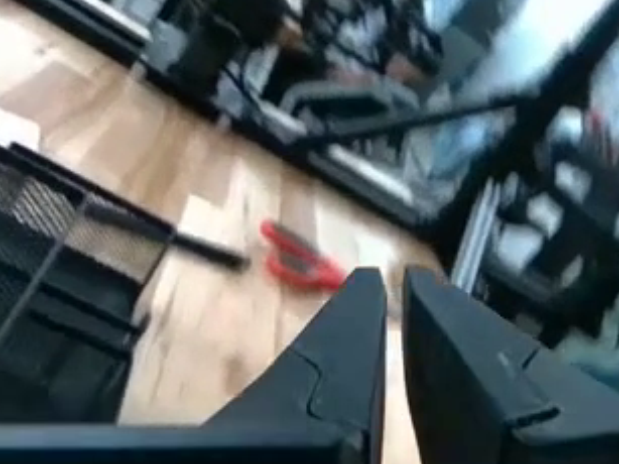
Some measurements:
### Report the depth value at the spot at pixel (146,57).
Approx. 711 mm

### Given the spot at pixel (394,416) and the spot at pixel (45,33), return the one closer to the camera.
The spot at pixel (394,416)

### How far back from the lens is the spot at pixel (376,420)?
Approx. 67 mm

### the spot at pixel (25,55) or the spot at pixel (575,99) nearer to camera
The spot at pixel (25,55)

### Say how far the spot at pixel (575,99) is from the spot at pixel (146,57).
Approx. 487 mm

